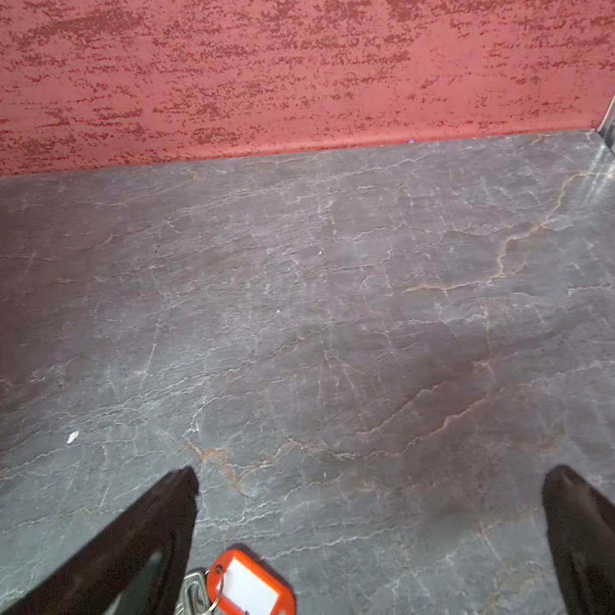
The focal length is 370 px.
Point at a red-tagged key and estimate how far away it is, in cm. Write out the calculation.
Position in the image: (255, 593)
Opposite edges: (207, 582), (281, 582)
Apparent size = 281 - 207 = 74 px
Real size: about 3.8 cm
Depth = focal length * real size / apparent size = 370 * 3.8 / 74 = 19.0 cm
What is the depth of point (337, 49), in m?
0.361
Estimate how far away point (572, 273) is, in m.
0.289
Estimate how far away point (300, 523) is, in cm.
20.2
